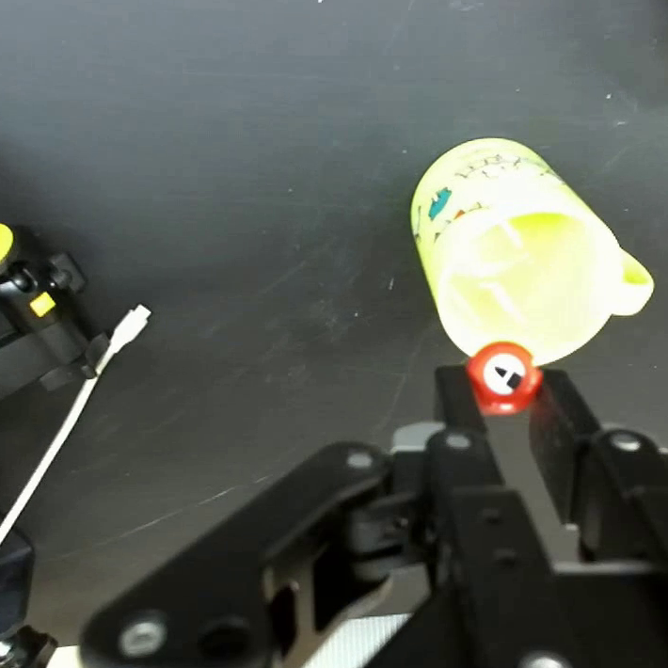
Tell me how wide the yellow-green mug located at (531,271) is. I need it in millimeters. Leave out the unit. 82
